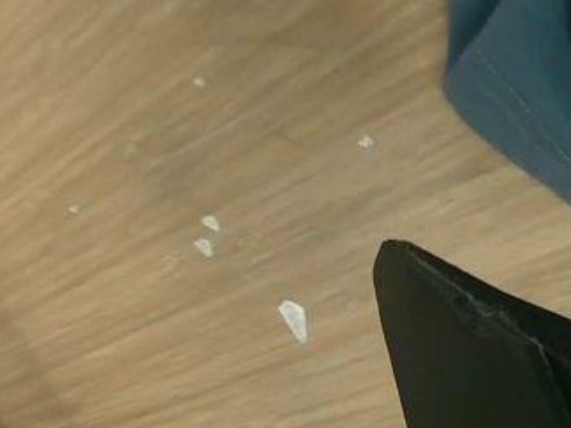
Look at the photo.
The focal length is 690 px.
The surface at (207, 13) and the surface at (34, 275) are 14.4 centimeters apart.
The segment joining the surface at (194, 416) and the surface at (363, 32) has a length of 16.8 centimeters.
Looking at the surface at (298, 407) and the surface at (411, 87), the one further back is the surface at (298, 407).
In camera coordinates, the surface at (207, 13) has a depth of 22.2 centimeters.
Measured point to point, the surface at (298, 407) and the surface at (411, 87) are 12.6 centimeters apart.
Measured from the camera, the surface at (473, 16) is 19.3 centimeters away.
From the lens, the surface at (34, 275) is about 29.3 centimeters away.
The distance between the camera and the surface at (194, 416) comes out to 28.4 centimeters.
